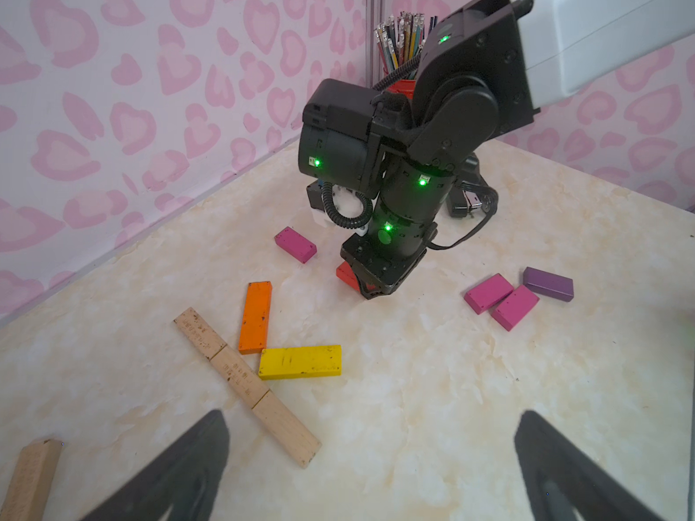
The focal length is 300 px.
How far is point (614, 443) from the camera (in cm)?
30.2
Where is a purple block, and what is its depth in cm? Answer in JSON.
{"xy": [485, 296], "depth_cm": 38.5}
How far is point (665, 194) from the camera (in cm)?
55.9
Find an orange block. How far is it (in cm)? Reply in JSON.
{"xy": [258, 301], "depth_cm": 38.0}
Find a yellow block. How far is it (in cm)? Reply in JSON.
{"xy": [305, 362], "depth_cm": 33.4}
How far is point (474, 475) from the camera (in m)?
0.285
